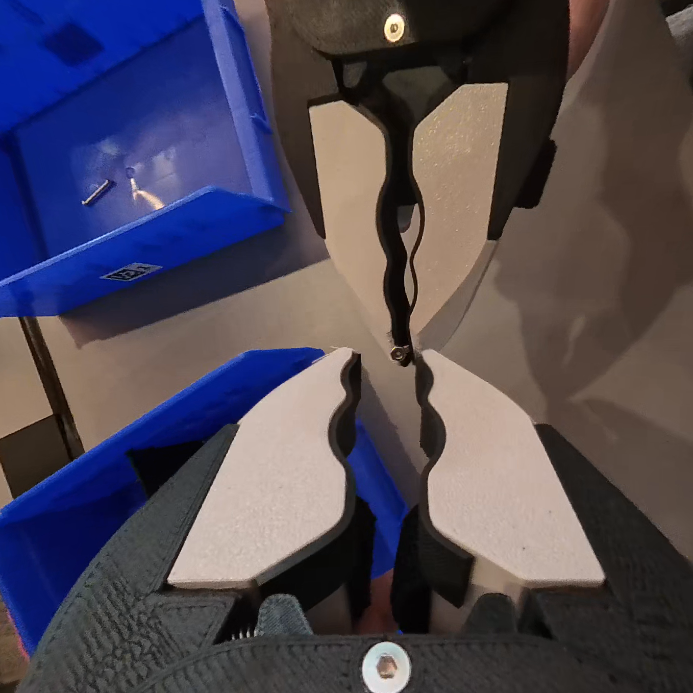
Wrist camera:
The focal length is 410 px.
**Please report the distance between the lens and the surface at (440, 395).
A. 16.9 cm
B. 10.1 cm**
B.

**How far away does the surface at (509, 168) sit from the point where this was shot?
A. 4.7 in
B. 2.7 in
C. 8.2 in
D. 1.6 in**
A.

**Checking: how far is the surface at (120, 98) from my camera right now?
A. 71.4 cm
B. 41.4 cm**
B.

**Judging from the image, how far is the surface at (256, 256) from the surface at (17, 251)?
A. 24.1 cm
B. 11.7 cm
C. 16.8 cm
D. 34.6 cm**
A.

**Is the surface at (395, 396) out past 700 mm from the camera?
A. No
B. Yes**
A.

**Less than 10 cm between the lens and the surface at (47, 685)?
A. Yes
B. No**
A.

